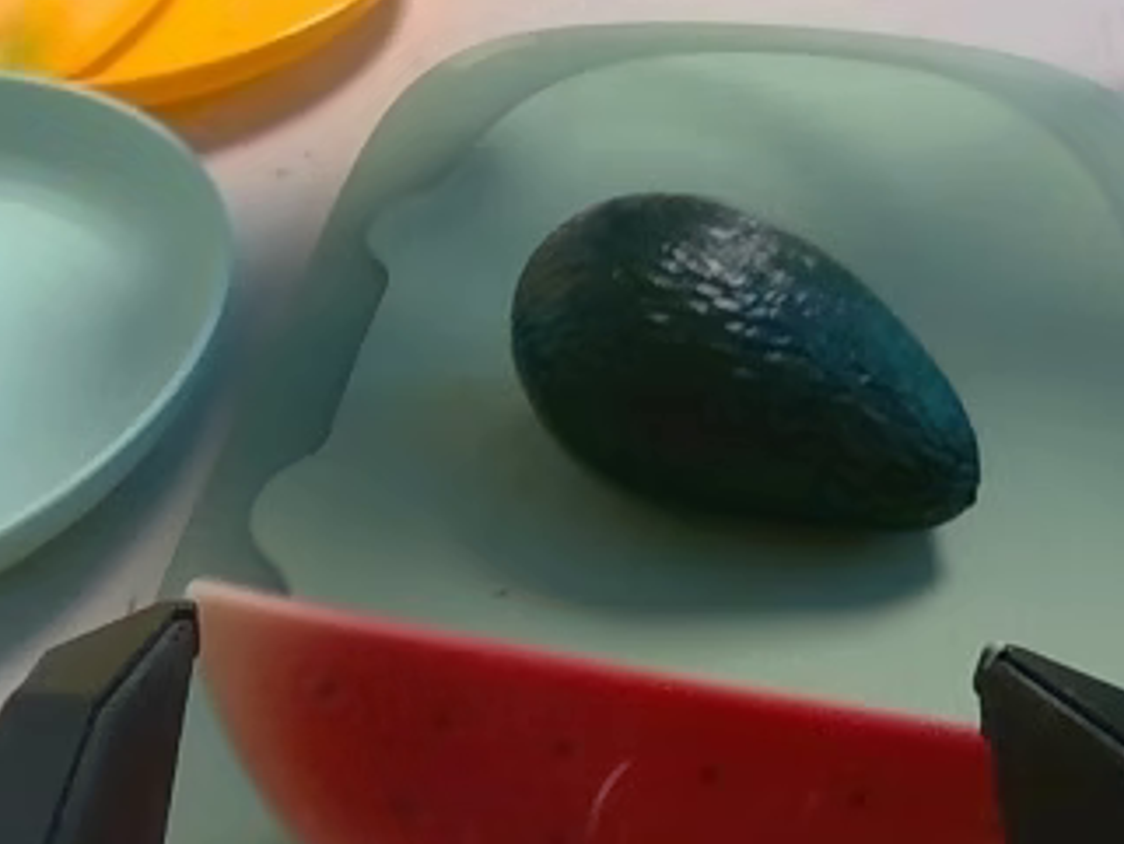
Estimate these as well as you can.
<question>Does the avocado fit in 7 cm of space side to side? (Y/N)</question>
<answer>Y</answer>
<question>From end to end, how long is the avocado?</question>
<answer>8.4 cm or so.</answer>
